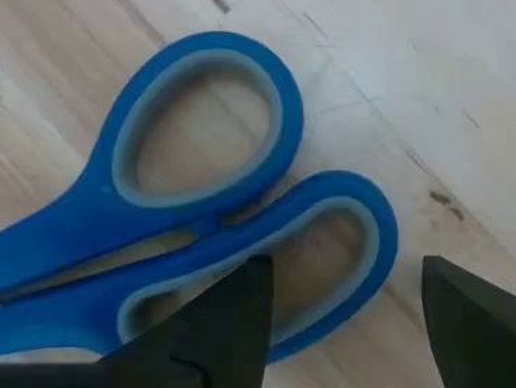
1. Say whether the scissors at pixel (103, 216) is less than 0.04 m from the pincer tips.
No.
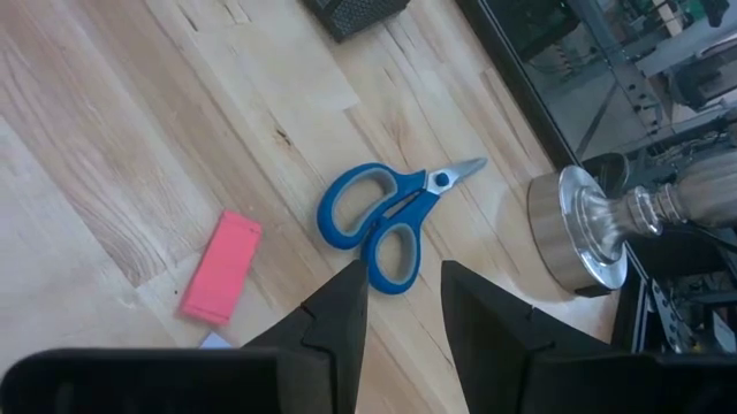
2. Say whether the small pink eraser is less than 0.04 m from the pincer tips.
No.
